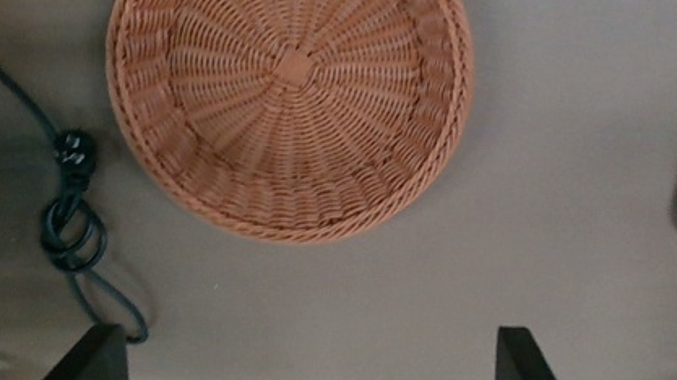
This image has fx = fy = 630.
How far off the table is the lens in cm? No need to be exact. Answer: 55 centimeters
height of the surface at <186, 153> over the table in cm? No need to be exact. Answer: 2 centimeters
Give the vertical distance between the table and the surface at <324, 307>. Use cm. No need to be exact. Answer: 0 centimeters
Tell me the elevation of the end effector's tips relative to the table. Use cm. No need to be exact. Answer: 41 centimeters
